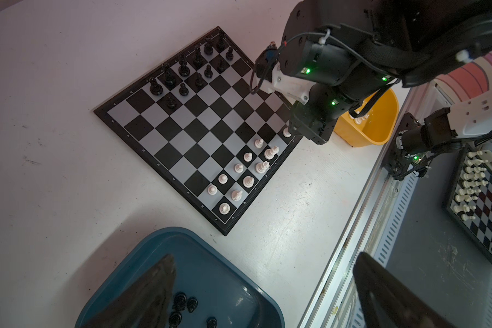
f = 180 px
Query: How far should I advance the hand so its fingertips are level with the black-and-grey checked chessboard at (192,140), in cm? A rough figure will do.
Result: roughly 25 centimetres
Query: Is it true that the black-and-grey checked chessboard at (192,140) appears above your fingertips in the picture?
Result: yes
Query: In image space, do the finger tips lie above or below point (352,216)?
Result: below
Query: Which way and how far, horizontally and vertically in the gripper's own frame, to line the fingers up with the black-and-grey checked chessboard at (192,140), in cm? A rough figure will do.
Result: 12 centimetres left, then 3 centimetres down
